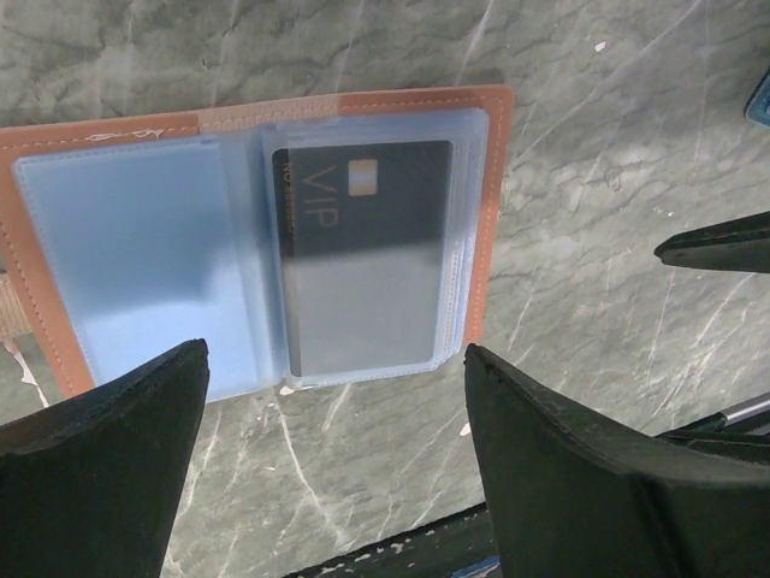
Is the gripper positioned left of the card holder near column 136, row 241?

No

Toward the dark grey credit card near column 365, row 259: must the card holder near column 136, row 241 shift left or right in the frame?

right

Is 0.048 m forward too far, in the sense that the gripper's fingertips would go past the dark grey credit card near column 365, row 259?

Yes

